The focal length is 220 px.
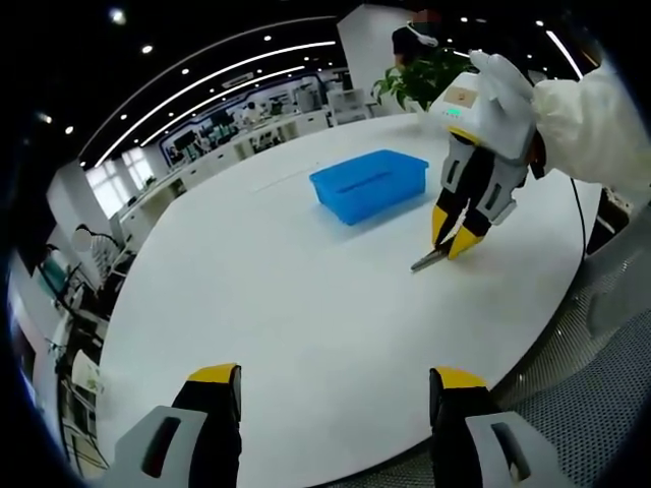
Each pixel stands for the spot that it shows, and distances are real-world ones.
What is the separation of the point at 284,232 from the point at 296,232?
0.075 feet

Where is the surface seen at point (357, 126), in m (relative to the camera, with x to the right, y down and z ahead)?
(0.094, -0.648, 0.866)

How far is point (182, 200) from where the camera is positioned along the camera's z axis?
2.455 feet

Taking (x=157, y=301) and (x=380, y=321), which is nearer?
(x=380, y=321)

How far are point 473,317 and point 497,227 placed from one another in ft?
0.518

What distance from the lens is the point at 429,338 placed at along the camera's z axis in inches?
6.63

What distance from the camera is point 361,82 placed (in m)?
2.561

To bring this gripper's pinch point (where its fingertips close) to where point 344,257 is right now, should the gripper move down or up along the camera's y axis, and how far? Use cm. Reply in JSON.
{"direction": "up", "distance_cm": 6.5}

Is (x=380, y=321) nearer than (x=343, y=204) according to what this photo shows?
Yes

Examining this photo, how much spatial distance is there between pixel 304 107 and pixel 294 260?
129.09 inches

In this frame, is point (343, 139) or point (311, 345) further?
point (343, 139)

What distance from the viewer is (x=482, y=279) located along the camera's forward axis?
0.632 feet

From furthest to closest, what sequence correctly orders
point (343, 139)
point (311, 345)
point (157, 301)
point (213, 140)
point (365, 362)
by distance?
point (213, 140) > point (343, 139) > point (157, 301) > point (311, 345) > point (365, 362)

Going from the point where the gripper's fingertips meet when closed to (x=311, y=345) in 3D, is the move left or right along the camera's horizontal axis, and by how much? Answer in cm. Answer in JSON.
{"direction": "left", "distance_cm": 2.8}

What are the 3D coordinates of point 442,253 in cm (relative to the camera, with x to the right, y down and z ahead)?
(12.1, -1.1, 22.7)

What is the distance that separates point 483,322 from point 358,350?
12.1 cm

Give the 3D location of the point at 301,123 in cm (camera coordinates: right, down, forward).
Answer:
(-45.2, -174.7, 224.1)

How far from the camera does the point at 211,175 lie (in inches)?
85.10

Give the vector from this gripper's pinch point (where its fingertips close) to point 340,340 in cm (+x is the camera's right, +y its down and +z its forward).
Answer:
(-0.1, 1.2, 7.3)

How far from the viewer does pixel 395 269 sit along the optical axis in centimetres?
23.1

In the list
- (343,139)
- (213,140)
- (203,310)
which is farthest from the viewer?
(213,140)

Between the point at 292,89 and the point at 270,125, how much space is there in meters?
2.836

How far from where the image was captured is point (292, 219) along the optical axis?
355mm

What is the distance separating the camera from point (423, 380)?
144 millimetres

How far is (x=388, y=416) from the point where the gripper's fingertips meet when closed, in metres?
0.070

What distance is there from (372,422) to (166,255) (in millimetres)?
553

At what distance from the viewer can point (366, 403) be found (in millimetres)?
143
